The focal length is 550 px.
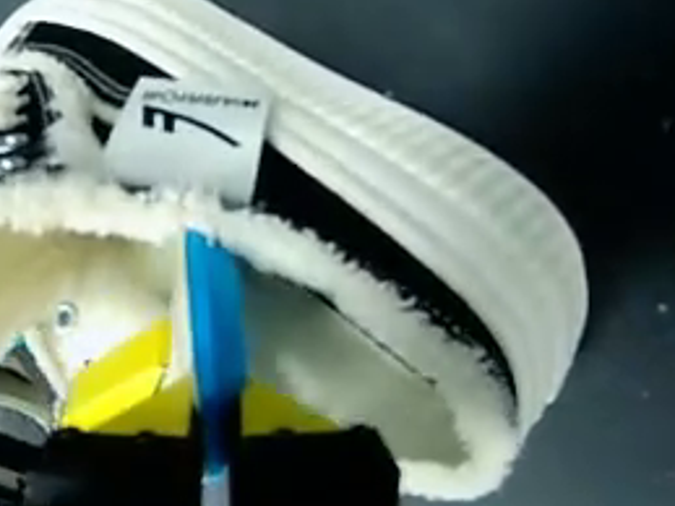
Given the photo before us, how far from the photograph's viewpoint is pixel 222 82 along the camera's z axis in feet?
0.460

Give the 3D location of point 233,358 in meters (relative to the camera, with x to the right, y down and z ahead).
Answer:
(-0.019, 0.020, 0.101)

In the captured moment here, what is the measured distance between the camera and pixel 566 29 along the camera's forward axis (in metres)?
0.098

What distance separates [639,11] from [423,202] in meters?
0.061

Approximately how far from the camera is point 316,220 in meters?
0.117

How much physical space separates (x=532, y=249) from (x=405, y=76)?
0.172 ft

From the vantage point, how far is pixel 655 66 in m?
0.090

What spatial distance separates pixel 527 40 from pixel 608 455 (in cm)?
12.3

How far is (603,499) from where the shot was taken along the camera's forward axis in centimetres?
15.8

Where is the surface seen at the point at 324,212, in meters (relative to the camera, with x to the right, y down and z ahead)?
(-0.003, -0.009, 0.118)

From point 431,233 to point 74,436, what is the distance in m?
0.077

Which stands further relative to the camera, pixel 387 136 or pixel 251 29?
pixel 251 29

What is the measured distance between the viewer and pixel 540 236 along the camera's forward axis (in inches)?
4.54

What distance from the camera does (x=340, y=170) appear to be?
4.86 inches

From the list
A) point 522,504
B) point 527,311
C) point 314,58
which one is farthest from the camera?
point 522,504

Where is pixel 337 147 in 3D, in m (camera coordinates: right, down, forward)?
(0.000, -0.024, 0.127)

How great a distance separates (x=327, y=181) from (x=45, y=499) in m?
0.087

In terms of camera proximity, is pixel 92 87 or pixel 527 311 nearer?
pixel 527 311

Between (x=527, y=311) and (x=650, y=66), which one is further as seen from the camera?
(x=527, y=311)

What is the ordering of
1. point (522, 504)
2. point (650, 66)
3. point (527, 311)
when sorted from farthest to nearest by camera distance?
point (522, 504), point (527, 311), point (650, 66)

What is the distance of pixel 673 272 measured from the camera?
4.29 inches

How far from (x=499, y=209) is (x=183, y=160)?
0.073 metres

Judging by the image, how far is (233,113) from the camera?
13.1cm
